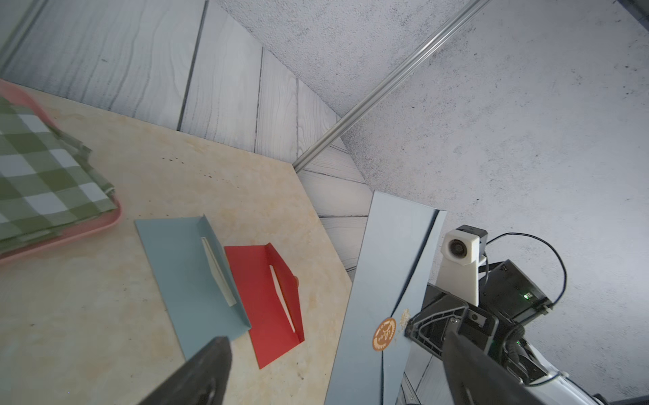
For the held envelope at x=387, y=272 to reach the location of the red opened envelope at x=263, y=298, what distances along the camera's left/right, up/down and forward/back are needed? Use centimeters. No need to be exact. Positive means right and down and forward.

-18, +12, +29

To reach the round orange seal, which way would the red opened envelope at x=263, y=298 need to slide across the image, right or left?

right

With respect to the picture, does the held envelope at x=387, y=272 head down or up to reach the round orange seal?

down

